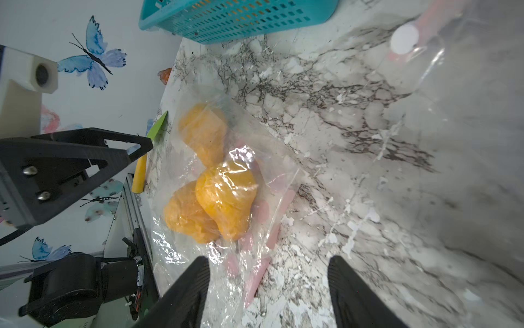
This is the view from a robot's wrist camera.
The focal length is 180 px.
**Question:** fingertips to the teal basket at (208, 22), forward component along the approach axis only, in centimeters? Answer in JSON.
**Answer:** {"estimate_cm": 23.6}

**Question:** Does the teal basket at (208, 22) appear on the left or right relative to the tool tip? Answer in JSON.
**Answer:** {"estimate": "left"}

